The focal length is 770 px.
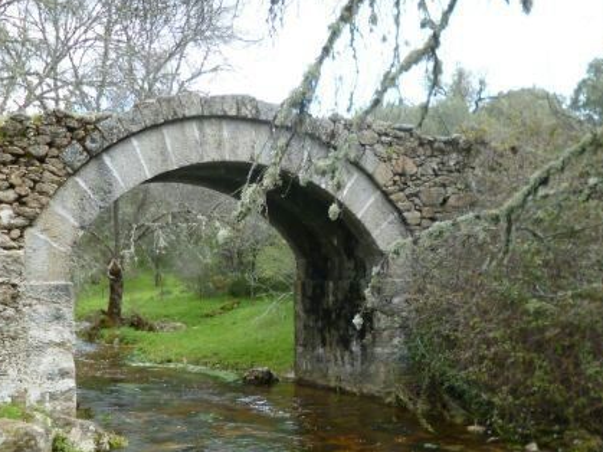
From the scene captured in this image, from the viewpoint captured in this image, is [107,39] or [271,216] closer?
[271,216]

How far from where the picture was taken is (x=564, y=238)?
719 cm

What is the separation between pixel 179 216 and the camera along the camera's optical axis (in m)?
18.7

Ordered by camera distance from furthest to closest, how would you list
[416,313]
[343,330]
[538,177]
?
[343,330] → [416,313] → [538,177]

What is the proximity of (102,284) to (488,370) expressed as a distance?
86.1 ft

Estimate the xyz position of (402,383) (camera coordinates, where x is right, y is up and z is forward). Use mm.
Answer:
(1212, -1902, 9234)

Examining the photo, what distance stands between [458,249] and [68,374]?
13.7 ft

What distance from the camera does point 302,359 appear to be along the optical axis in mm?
11875

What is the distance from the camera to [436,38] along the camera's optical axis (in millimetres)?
2926

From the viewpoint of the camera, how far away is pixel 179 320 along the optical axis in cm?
2135

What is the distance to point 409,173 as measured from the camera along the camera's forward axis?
9.49 metres

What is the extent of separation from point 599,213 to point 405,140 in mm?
2697

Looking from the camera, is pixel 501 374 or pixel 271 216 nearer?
pixel 501 374

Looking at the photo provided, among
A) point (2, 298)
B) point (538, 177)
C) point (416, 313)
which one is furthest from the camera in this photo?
point (416, 313)

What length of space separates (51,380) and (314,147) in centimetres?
381

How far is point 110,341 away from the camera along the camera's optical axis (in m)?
18.1

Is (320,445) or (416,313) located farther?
(416,313)

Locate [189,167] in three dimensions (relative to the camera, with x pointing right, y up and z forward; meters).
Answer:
(-1.24, 0.64, 8.58)

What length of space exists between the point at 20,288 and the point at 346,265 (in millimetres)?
4608

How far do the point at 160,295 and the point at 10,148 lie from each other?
19514mm

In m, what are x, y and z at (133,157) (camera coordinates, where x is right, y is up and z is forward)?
(-1.71, 0.69, 7.86)

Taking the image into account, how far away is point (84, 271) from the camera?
748 inches

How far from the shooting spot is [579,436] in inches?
256
